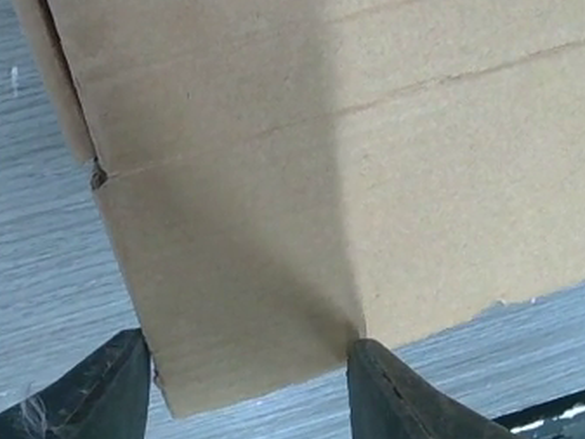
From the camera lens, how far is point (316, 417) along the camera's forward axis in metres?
0.268

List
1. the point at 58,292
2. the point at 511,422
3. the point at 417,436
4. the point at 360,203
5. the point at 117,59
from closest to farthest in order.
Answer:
1. the point at 417,436
2. the point at 117,59
3. the point at 360,203
4. the point at 58,292
5. the point at 511,422

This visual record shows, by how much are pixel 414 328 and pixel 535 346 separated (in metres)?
0.156

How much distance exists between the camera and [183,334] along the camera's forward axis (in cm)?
13.6

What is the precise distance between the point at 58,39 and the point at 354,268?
0.072 m

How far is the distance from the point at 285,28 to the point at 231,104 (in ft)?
0.053

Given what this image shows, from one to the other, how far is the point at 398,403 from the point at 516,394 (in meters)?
0.216

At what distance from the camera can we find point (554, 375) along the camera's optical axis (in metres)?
0.295

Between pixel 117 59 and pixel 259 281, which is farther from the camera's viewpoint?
pixel 259 281

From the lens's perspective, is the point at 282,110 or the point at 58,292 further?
the point at 58,292

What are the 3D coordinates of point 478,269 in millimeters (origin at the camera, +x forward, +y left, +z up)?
(150, -40, -11)

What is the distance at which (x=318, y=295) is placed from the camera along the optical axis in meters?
0.141

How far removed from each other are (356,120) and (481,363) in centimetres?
18.0

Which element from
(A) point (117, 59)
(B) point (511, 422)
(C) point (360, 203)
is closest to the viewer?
(A) point (117, 59)

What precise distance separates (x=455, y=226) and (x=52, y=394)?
87 millimetres

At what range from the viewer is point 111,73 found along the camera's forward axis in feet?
0.384

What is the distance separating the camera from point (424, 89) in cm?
13.3

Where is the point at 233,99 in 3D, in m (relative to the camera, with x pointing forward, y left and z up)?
(0.124, 0.011, 0.021)

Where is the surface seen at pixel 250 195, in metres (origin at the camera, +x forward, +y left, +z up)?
(0.130, 0.008, 0.005)

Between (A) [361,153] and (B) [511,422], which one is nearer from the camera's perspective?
(A) [361,153]

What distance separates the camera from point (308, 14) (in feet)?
0.402

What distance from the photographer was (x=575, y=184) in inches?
5.86

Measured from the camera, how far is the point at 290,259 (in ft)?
0.448
